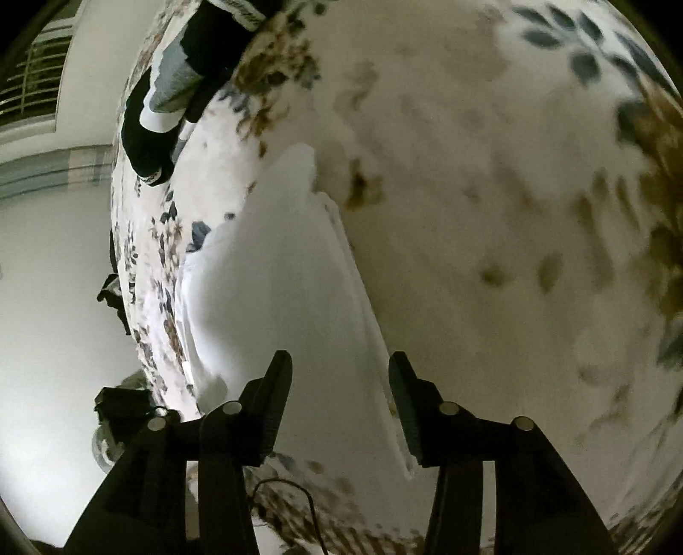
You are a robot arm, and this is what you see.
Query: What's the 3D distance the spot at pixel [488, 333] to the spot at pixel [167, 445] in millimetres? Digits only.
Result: 162
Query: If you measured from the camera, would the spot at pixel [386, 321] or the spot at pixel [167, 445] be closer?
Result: spot at pixel [167, 445]
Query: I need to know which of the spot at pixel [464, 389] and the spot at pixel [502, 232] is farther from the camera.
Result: spot at pixel [464, 389]
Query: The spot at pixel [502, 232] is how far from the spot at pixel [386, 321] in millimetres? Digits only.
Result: 94
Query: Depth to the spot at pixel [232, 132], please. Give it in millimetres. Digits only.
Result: 234
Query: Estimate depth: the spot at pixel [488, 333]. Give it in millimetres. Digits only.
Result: 132
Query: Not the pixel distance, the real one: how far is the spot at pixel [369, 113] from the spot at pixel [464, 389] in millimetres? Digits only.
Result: 190
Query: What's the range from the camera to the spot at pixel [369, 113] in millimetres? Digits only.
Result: 141
